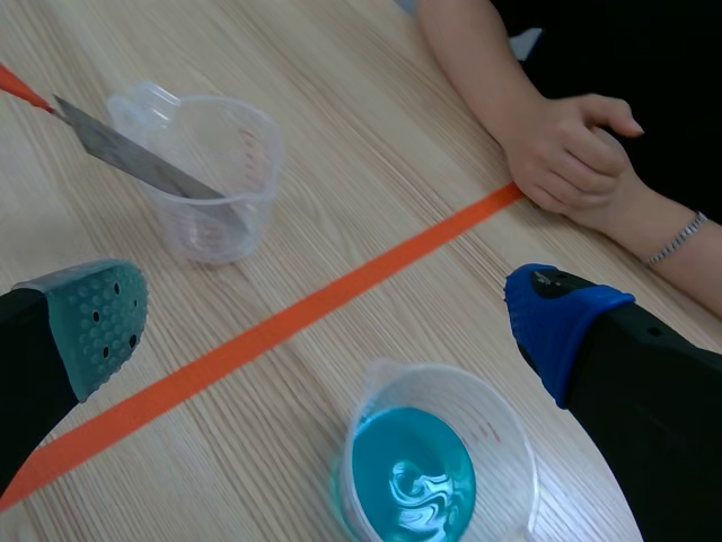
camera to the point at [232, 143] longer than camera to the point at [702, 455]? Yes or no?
Yes.
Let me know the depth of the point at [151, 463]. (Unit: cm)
24.8cm.
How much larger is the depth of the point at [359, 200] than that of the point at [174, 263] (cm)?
7.3cm.
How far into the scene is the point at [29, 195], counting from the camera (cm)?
31.8cm.
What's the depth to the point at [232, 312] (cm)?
30.7cm.
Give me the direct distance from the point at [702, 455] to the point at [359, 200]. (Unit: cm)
34.3cm.
